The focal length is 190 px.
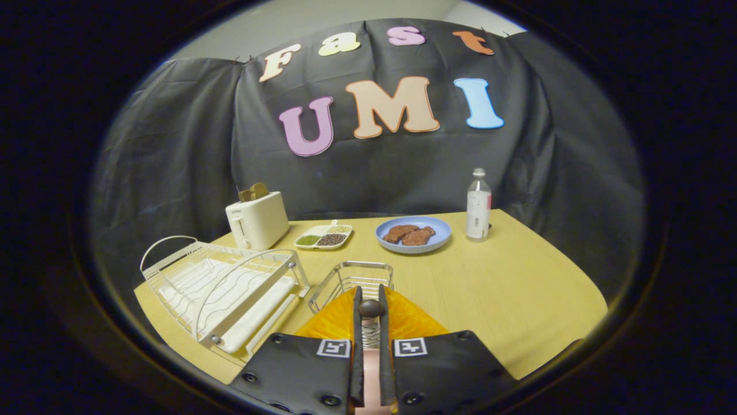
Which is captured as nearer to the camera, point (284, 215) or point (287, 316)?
point (287, 316)

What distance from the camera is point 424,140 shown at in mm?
654

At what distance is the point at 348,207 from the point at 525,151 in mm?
817

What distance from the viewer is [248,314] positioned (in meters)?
0.218

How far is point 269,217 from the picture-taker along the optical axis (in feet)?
1.704

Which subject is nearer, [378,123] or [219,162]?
[378,123]

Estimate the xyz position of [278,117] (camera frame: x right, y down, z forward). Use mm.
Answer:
(-473, -566, 742)

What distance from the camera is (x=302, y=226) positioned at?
2.146 feet

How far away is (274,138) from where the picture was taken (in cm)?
77.8

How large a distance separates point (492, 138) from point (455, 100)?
8.78 inches

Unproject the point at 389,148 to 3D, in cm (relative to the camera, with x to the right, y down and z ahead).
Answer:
(6.8, -30.0, 70.1)

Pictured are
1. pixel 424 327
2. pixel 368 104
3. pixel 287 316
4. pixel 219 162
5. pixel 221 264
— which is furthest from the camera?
pixel 219 162

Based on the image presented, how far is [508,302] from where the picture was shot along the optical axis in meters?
0.208

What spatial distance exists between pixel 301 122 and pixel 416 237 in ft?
2.499

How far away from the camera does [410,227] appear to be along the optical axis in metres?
0.507

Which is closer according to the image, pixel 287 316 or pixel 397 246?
pixel 287 316

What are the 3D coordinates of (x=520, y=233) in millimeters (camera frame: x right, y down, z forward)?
(397, 57, 390)

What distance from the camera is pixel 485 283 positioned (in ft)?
0.878

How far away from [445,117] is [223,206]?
3.915 ft

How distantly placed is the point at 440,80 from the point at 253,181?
1078 mm

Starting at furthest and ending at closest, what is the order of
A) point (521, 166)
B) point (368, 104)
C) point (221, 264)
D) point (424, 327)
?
point (368, 104), point (521, 166), point (221, 264), point (424, 327)

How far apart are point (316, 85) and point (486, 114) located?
0.764m

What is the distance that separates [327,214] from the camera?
86.3cm
